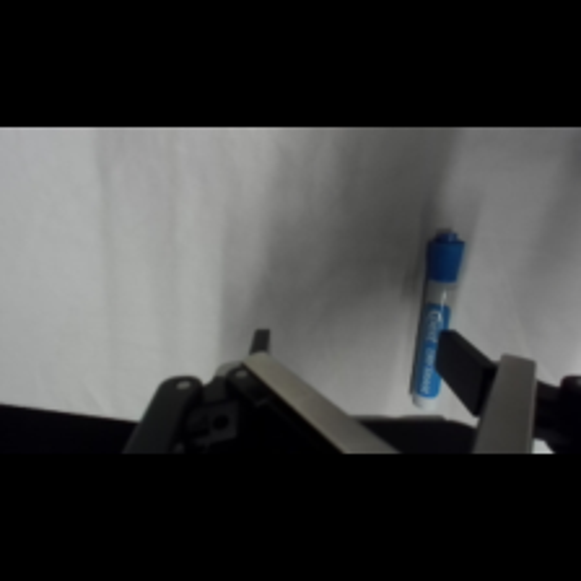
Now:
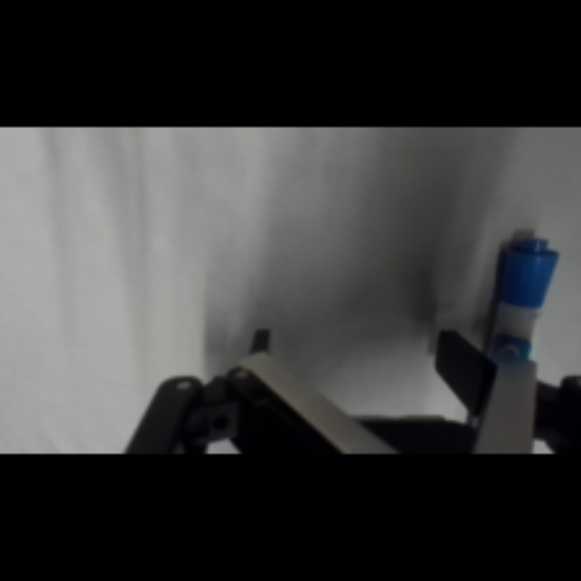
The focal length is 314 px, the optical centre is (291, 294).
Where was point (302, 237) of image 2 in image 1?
[284, 232]
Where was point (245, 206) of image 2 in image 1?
[242, 209]
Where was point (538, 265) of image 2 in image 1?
[451, 252]
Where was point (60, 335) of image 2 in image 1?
[102, 308]
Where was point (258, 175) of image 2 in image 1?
[252, 187]
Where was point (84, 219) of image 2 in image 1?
[123, 219]
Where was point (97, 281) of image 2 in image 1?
[132, 266]
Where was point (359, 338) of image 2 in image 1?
[329, 308]
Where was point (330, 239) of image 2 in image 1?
[305, 234]
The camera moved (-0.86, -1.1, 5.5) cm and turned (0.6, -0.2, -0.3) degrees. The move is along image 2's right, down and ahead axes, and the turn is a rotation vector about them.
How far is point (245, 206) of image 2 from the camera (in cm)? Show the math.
Same point in image 1: (242, 209)
Lens distortion: small
Corrected for the turn = (242, 209) rotated by (-0.6, 0.2, 0.3) degrees = (244, 212)
Disparity in y = 212 − 206 = 6 px, too small to triangulate
Estimated depth ≈ 14.6 cm
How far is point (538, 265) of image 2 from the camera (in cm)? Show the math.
Same point in image 1: (451, 252)
Lens distortion: small
Corrected for the turn = (451, 252) rotated by (-0.6, 0.2, 0.3) degrees = (452, 256)
Disparity in x = 452 − 538 = -86 px
Pixels from centre = 452 − 291 = 161 px
Depth = (focal length × move right − pixels from centre × move ahead) ÷ disparity = (314 × (-0.86) − 161 × 5.5) ÷ (-86) = (-270.04 − 885.5) ÷ (-86) = -1155.54 ÷ (-86) = 13.4 cm
